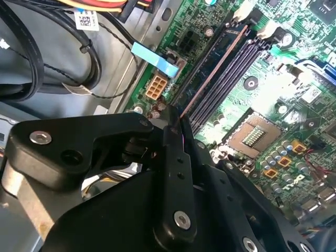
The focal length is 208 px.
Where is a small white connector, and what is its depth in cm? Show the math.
Position in the image: (156, 86)
Edges: (150, 98), (162, 75)
Size in the image = √((162 - 150)² + (98 - 75)²) = 26 px
Physical size ≈ 2.0 cm
Distance from the camera = focal length × physical size / size in the image = 208 × 2.0 / 26 = 16.0 cm
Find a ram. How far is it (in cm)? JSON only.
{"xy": [212, 71], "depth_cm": 15.7}
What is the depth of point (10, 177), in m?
0.07
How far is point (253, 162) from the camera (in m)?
0.21
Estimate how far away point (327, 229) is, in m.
0.19
